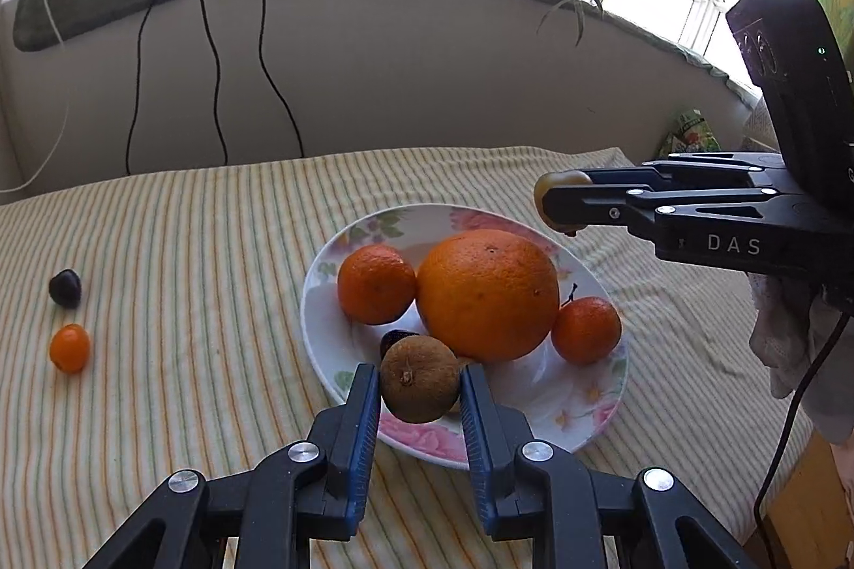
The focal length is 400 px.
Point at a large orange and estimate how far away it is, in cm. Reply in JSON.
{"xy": [487, 296], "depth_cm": 17.5}
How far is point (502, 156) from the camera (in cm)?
40.1
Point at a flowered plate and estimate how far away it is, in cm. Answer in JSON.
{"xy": [324, 322], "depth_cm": 18.7}
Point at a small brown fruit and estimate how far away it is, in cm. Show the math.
Pixel: (419, 379)
Endpoints: (412, 423), (425, 335)
Span in pixels = sqrt((425 - 412)**2 + (423 - 335)**2) = 89 px
True span ~ 2.6 cm
Depth = focal length * true span / span in pixels = 400 * 2.6 / 89 = 11.7 cm
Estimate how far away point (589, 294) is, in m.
0.23
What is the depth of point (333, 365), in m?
0.17
